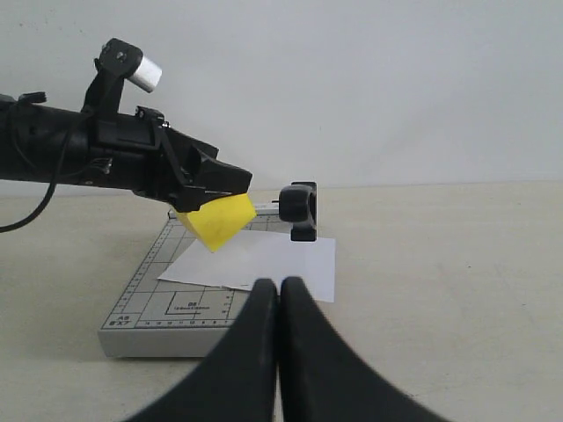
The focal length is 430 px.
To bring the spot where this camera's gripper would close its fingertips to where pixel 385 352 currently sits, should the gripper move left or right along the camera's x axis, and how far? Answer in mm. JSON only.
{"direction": "right", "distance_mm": 94}

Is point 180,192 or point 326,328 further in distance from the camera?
point 180,192

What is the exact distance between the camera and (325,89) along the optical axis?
644mm

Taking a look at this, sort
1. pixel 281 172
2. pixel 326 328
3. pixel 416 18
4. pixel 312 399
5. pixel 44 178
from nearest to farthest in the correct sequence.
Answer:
pixel 312 399, pixel 326 328, pixel 44 178, pixel 416 18, pixel 281 172

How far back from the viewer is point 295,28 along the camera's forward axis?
0.610 meters

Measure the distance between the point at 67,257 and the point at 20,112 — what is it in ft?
1.065

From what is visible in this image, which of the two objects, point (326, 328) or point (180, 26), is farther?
point (180, 26)

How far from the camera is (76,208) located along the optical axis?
0.730m

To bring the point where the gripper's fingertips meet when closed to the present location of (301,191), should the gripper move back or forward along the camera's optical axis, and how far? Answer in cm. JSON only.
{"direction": "forward", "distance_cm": 14.7}

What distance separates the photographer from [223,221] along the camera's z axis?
1.378 ft

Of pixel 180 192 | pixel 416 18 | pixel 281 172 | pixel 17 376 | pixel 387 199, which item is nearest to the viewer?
pixel 180 192

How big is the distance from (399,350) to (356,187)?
355 millimetres

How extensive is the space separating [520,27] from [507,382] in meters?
0.459

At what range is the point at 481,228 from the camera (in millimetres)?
559

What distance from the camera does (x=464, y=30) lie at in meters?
0.589

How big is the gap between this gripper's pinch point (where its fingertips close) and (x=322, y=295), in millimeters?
328

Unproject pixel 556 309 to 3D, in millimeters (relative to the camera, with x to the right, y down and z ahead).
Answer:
(263, 111, 417)

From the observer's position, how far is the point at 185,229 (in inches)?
21.42

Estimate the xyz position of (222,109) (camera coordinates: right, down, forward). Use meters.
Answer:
(-0.090, -0.130, 0.675)

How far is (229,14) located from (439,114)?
1.104 feet

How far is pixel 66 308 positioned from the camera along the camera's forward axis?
0.485 m

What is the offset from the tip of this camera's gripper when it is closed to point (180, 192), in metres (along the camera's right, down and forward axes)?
(-0.084, -0.032, 0.246)

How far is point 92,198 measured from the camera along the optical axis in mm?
764

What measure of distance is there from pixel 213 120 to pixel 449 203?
0.378 m

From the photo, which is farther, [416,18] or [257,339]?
[416,18]

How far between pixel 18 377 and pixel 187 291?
0.167 m

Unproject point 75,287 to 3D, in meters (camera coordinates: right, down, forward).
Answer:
(-0.243, 0.113, 0.519)
